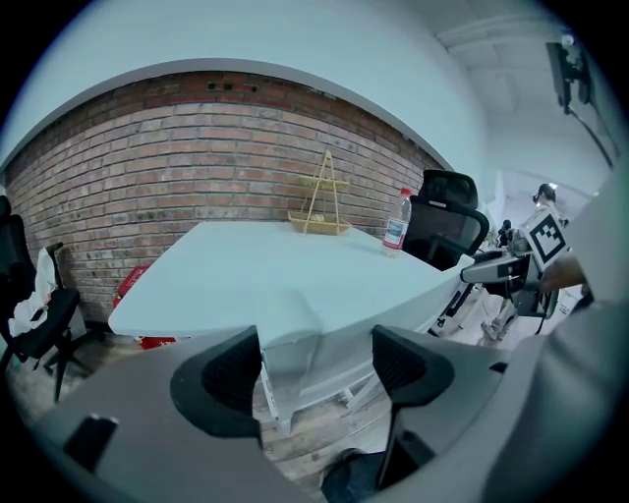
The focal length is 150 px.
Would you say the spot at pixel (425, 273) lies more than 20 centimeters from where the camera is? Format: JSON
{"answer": true}
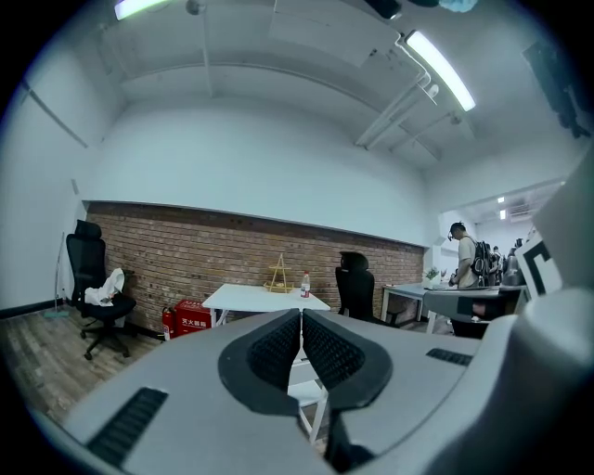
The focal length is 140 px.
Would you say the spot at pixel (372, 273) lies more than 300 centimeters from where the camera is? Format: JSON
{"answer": false}
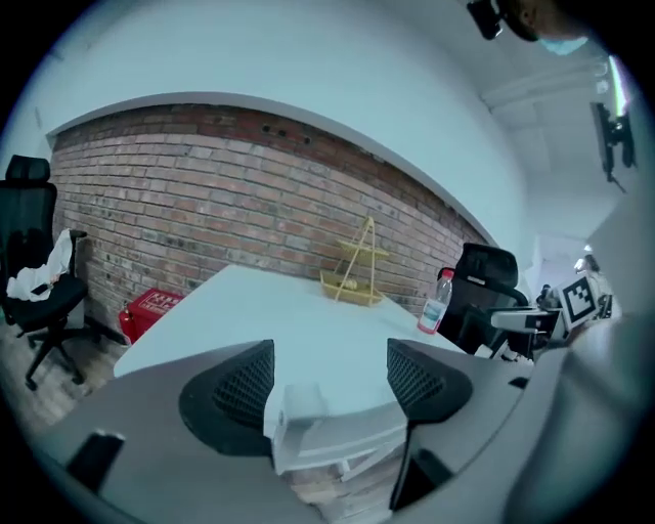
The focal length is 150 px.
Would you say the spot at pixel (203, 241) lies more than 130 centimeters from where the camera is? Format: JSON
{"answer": false}
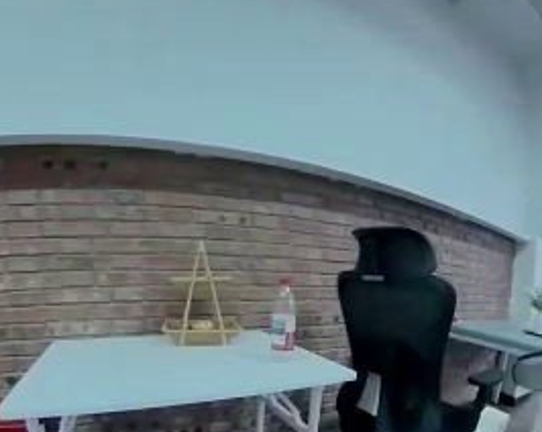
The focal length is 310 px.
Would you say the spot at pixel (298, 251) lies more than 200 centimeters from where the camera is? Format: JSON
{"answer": false}
